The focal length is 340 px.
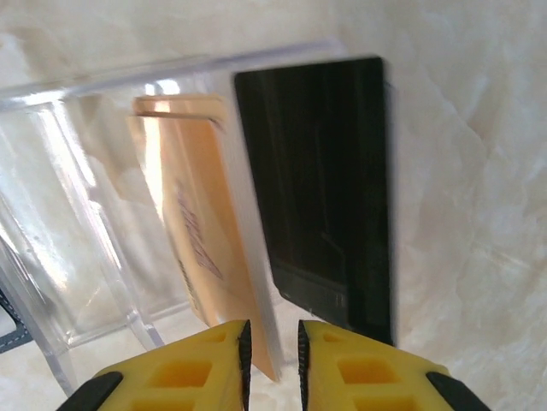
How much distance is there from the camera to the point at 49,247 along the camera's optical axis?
13.2cm

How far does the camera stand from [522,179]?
22.3 cm

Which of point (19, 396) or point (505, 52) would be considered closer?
point (19, 396)

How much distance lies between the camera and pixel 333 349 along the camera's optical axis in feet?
0.237

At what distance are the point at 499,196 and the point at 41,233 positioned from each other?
0.845 ft

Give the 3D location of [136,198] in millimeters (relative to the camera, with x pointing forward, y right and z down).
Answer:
(137, -56, -4)

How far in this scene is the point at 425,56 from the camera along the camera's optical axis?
163mm

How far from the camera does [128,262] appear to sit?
14.6 centimetres

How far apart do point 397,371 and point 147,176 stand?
111 mm

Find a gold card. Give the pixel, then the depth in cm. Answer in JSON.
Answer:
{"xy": [201, 248], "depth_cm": 10.8}

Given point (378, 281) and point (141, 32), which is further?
point (141, 32)

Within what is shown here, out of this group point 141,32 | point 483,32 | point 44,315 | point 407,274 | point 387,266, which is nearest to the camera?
point 387,266

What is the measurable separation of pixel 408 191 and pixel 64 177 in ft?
0.550

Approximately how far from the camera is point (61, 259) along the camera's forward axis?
0.135 metres

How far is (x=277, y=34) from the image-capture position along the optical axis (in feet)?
0.443

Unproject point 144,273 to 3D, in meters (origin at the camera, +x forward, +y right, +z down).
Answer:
(0.150, -0.058, 0.029)

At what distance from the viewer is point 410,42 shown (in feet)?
0.516

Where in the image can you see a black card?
(320,188)

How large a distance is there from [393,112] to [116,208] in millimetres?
137
